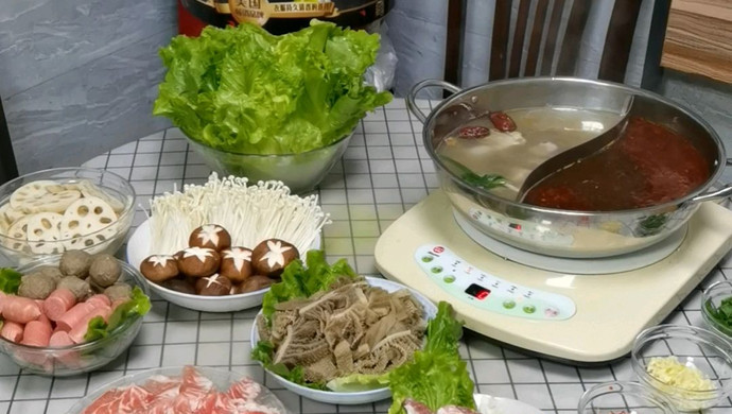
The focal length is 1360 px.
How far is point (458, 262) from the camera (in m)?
1.433
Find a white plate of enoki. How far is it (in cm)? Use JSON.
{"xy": [236, 218], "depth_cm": 151.0}
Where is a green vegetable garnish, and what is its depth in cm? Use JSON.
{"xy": [269, 86], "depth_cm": 154.6}
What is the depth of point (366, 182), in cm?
166.2
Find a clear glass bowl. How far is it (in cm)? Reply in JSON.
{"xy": [276, 165], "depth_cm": 157.3}
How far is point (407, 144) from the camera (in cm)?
174.4
